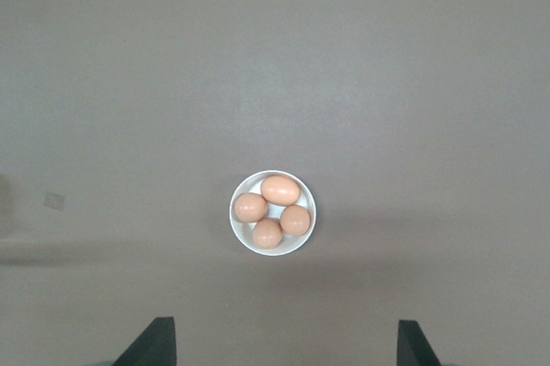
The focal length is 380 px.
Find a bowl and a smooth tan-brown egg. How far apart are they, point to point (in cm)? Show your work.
Bowl: pixel (291, 243), depth ≈ 53.7 cm
Smooth tan-brown egg: pixel (250, 205), depth ≈ 51.7 cm
Offset across the image ≈ 7.7 cm
Depth offset = 53.7 − 51.7 = 2.0 cm
Total distance = √(offset across the image² + depth offset²) = √(7.7² + 2.0²) = 8.0 cm
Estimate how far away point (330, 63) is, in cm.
54.4
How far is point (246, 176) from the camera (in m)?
0.56
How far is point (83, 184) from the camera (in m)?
0.56
